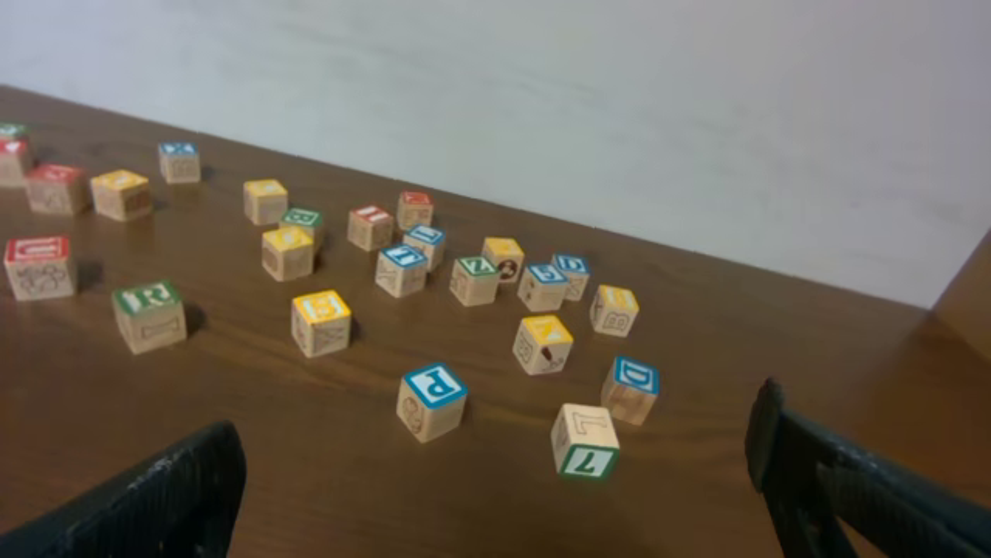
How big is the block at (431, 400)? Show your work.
Real size ≈ 4.4 cm
Edges: (400, 417), (463, 385)
Size in pixels = √((463 − 400)² + (417 − 385)²) = 71 px
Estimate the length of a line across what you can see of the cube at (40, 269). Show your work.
Real size ≈ 4.0 cm
Edges: (38, 237), (43, 298)
Size in pixels = √((43 − 38)² + (298 − 237)²) = 61 px
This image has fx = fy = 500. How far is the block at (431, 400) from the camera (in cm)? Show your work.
Distance from the camera = focal length × real size ÷ size in pixels = 500 × 4.4 ÷ 71 = 31.0 cm
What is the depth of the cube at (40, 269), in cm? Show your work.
Distance from the camera = focal length × real size ÷ size in pixels = 500 × 4.0 ÷ 61 = 32.8 cm
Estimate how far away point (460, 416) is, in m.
0.31
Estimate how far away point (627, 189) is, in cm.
60.2
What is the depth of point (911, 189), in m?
0.57
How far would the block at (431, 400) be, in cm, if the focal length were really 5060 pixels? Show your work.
Distance from the camera = focal length × real size ÷ size in pixels = 5060 × 4.4 ÷ 71 = 313.6 cm
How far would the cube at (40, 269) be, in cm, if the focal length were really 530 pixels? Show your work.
Distance from the camera = focal length × real size ÷ size in pixels = 530 × 4.0 ÷ 61 = 34.8 cm
